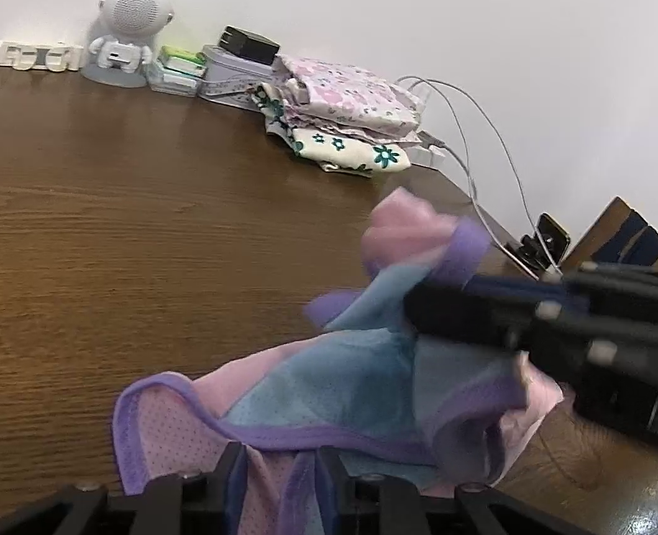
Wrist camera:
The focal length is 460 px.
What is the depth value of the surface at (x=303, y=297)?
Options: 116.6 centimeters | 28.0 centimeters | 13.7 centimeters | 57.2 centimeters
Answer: 28.0 centimeters
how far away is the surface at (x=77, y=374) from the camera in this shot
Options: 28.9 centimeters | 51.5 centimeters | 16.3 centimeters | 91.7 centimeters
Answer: 16.3 centimeters
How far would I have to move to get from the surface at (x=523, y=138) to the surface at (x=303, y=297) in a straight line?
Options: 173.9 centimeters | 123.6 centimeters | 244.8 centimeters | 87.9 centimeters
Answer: 87.9 centimeters
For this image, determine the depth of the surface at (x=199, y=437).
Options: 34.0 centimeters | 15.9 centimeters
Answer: 15.9 centimeters
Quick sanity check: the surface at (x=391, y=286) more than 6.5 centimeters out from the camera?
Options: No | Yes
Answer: Yes
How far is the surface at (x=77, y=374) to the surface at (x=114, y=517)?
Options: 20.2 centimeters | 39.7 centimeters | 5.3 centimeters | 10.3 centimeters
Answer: 10.3 centimeters
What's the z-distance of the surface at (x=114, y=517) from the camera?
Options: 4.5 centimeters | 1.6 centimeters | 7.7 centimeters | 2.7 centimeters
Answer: 7.7 centimeters
